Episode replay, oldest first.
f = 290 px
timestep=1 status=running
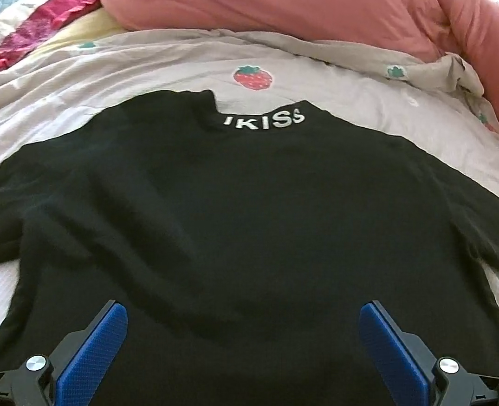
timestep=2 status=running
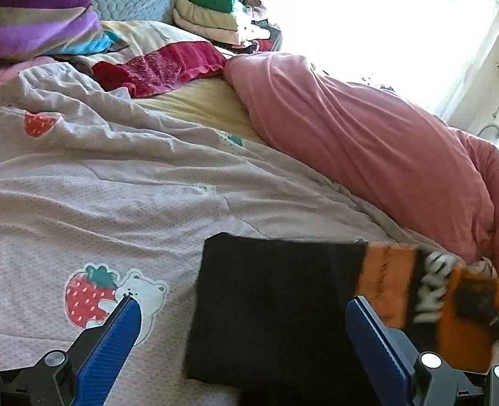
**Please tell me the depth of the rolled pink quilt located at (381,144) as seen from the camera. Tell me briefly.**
The depth is 54.4 centimetres.

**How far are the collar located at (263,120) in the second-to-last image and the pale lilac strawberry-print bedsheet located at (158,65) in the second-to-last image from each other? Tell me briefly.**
Looks like 21.1 centimetres.

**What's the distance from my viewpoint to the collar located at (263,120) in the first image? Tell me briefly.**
Looks like 30.8 centimetres.

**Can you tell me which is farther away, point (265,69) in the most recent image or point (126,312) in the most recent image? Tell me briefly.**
point (265,69) in the most recent image

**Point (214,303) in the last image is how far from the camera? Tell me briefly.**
Maybe 23.3 centimetres.

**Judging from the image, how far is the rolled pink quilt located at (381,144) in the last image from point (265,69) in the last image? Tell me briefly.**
roughly 34.7 centimetres

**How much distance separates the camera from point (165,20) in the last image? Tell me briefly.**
Close to 140.5 centimetres.

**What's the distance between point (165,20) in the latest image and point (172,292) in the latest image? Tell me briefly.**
Just about 170.1 centimetres.

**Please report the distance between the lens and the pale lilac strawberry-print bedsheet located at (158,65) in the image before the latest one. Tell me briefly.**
Its depth is about 38.8 centimetres.

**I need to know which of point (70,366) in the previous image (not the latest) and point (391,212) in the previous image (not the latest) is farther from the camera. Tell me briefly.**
Point (391,212) in the previous image (not the latest) is the more distant one.

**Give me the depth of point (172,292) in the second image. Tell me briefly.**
Point (172,292) in the second image sits about 26.4 centimetres away.

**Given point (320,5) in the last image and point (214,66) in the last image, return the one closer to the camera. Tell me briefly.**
Point (214,66) in the last image is nearer.

